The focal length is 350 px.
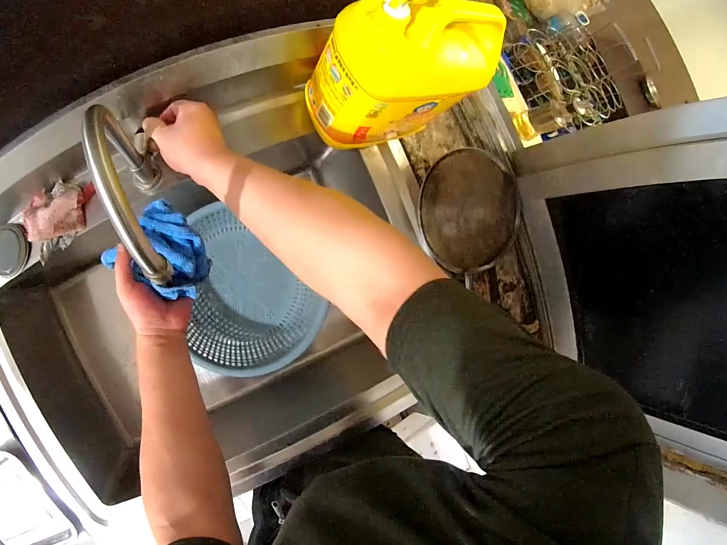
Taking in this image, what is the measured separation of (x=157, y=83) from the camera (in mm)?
314

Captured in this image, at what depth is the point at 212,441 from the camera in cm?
30.5

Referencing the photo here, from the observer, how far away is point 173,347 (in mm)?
331

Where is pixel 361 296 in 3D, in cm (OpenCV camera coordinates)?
(-0.2, 2.1, 29.7)

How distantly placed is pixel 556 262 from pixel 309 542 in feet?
1.956

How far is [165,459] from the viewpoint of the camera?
0.256 metres

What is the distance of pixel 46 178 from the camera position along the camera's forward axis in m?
0.318

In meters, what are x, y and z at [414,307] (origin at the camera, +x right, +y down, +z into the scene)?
(0.038, 0.025, 0.255)

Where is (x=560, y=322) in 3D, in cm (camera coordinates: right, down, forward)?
(40.4, 9.0, 62.6)

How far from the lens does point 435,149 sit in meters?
0.587

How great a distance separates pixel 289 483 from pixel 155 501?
0.983ft

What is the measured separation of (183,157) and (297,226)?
0.152m

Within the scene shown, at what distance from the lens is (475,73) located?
34.6cm

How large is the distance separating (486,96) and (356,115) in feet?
1.160

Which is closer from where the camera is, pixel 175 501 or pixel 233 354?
pixel 175 501

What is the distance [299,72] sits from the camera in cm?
46.8

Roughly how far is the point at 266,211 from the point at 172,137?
145 mm

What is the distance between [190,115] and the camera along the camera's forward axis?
12.56 inches

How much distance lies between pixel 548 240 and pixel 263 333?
604 mm
